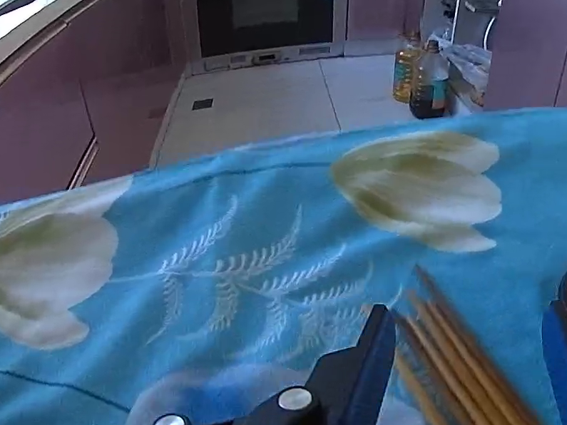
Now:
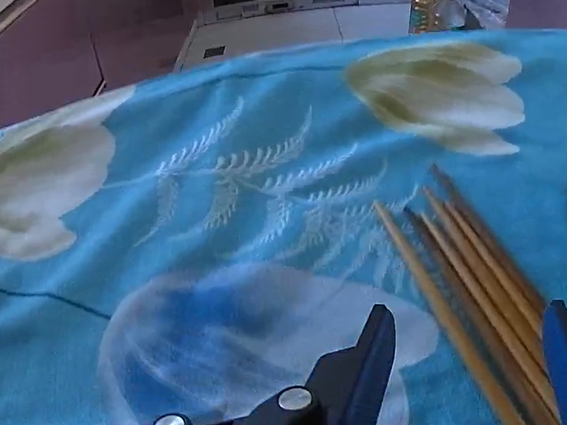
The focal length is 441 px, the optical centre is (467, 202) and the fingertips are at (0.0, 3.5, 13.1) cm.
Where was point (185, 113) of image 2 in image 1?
[183, 210]
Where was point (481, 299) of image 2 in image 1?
[462, 396]
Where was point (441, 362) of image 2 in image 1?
out of view
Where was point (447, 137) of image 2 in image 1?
[428, 235]
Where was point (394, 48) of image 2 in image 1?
[377, 141]
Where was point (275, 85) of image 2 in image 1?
[266, 182]
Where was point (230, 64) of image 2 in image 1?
[221, 158]
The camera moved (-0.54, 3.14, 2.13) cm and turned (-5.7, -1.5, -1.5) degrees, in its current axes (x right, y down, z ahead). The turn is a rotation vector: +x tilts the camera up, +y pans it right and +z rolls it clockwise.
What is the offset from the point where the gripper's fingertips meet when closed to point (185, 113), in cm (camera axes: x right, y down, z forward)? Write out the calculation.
Match in image 1: (183, 210)
Lens distortion: too large to triangulate
Depth ≈ 23.1 cm
Right of the camera ≈ -17.7 cm
Down from the camera ≈ -5.6 cm
Offset = (right, down, depth) - fingertips = (-17.7, -5.6, 23.1) - (0.0, 3.5, 13.1) = (-17.7, -9.1, 10.0) cm
Between the fingers? no
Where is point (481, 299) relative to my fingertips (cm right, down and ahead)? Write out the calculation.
Match in image 1: (462, 396)
Lens distortion: too large to triangulate
Depth ≈ 18.7 cm
Right of the camera = (x - centre x) · depth / focal length = (481 - 467) · 18.7 / 441 = 0.6 cm
Down from the camera = (y - centre y) · depth / focal length = (299 - 202) · 18.7 / 441 = 4.1 cm
Offset = (right, down, depth) - fingertips = (0.6, 4.1, 18.7) - (0.0, 3.5, 13.1) = (0.6, 0.6, 5.6) cm
Between the fingers? no
